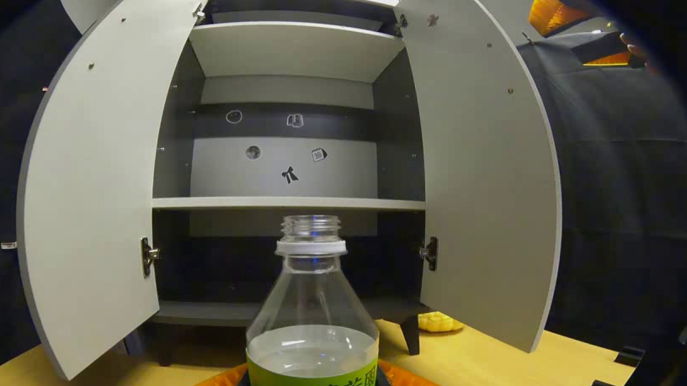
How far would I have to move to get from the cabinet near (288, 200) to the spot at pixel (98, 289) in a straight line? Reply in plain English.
As the crow flies, the cabinet near (288, 200) to the spot at pixel (98, 289) is 11.5 in.
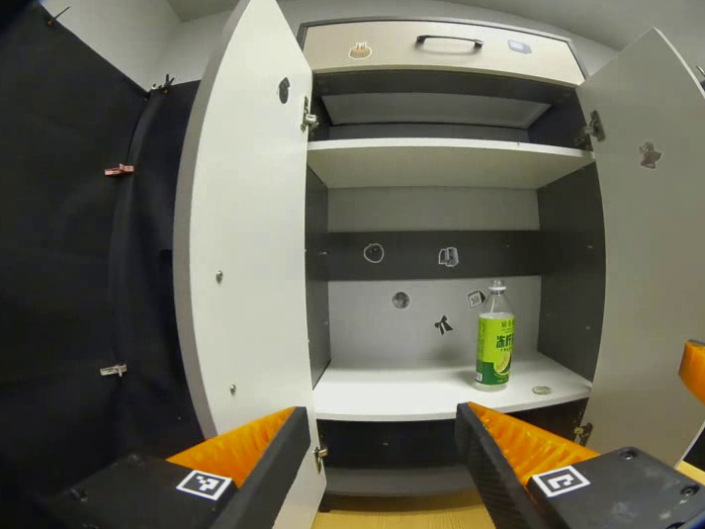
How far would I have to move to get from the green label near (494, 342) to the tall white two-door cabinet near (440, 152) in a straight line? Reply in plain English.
As the crow flies, the green label near (494, 342) to the tall white two-door cabinet near (440, 152) is 14.4 in.
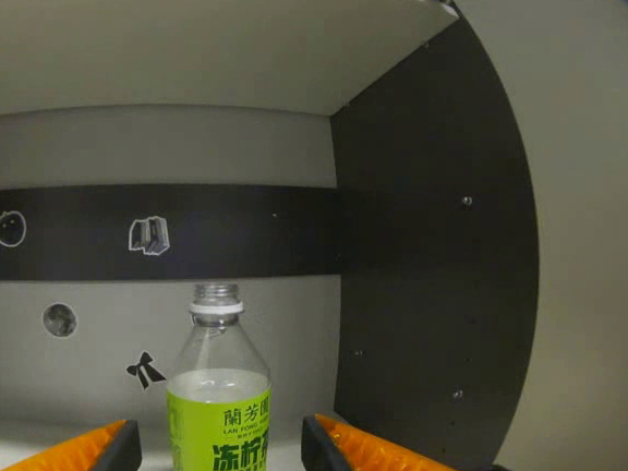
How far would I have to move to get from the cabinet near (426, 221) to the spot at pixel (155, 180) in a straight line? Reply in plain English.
As the crow flies, the cabinet near (426, 221) to the spot at pixel (155, 180) is 11.0 in.
